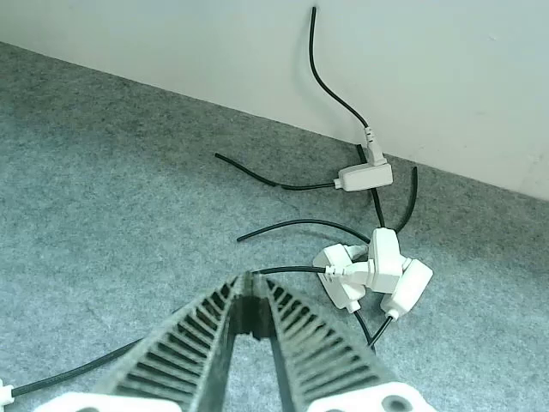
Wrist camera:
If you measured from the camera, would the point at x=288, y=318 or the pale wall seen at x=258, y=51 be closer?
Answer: The point at x=288, y=318, I think.
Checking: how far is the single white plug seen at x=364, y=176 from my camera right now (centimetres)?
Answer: The camera is 38.5 centimetres from the single white plug seen at x=364, y=176.
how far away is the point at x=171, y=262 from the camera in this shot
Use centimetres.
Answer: Estimated at 33.3 centimetres.
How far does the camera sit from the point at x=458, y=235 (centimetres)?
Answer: About 40.0 centimetres.
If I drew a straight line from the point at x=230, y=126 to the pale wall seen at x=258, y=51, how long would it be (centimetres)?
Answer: Around 8.7 centimetres.
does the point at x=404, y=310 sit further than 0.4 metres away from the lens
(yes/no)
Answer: No.
